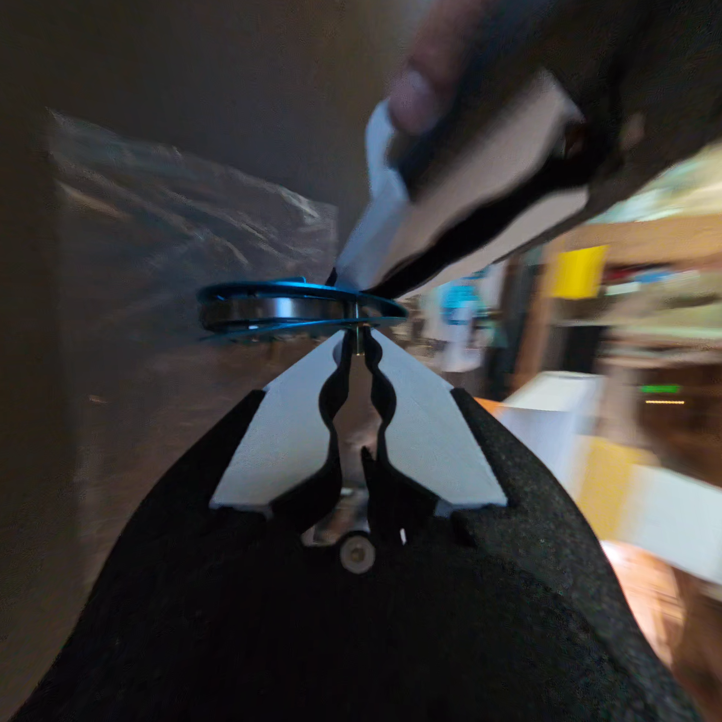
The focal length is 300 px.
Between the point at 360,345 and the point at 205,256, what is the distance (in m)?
0.121

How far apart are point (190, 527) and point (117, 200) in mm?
173

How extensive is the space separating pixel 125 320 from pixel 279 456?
0.146m

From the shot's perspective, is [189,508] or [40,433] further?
[40,433]

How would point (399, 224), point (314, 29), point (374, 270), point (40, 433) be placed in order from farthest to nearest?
1. point (314, 29)
2. point (40, 433)
3. point (374, 270)
4. point (399, 224)

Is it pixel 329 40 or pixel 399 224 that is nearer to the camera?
pixel 399 224

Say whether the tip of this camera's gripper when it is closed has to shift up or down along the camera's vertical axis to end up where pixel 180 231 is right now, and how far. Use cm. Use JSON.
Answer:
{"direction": "up", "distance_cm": 6.1}

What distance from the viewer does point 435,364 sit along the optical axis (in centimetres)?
47.5

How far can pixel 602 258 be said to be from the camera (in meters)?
2.128

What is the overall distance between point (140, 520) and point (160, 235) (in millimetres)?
164

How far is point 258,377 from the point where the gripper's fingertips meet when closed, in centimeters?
11.6

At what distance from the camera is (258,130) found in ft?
0.666

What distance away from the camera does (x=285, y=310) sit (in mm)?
125

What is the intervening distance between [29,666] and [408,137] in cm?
30.1

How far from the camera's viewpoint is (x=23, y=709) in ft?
0.131

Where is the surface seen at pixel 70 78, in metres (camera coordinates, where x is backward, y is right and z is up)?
(-0.135, -0.130, 0.126)

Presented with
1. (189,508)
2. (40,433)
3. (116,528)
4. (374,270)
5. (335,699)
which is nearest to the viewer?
(335,699)

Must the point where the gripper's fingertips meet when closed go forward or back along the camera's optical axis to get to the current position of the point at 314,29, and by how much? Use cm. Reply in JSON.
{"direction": "forward", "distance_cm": 7.1}

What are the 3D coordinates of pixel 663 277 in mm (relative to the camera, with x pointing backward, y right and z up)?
(-1993, 1988, 551)

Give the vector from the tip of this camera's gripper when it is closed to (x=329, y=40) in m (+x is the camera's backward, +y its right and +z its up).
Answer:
(-0.082, -0.023, 0.233)

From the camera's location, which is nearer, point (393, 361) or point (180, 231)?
point (393, 361)

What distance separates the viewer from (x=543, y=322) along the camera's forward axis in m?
1.183

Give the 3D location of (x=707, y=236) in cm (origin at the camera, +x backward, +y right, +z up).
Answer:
(-182.1, 208.6, 74.7)

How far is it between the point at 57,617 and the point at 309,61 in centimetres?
38.3

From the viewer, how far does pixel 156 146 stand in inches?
6.38

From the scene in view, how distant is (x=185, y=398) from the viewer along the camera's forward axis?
0.634 feet

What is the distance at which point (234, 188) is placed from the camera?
0.644 ft
